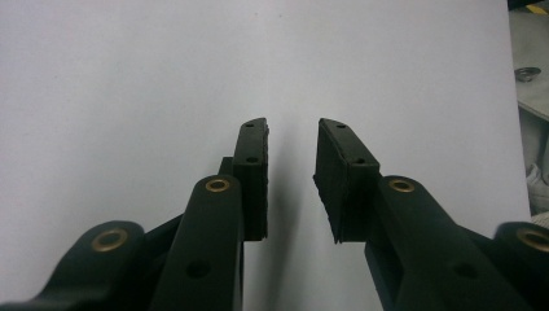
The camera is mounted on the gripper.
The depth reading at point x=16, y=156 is 11 centimeters.
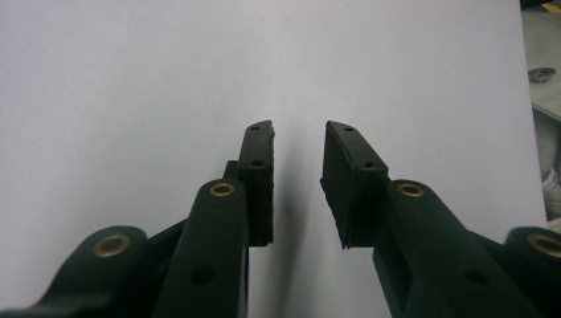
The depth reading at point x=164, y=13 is 16 centimeters.
